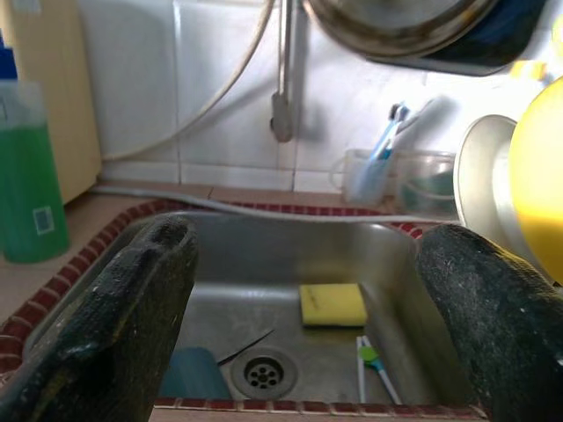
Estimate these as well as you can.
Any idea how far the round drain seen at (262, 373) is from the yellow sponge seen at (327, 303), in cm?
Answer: 14.0 centimeters
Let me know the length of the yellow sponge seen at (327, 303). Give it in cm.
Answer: 9.4 centimeters
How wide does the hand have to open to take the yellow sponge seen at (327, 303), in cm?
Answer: 6.5 centimeters
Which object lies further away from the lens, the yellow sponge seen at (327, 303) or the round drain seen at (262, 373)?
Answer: the yellow sponge
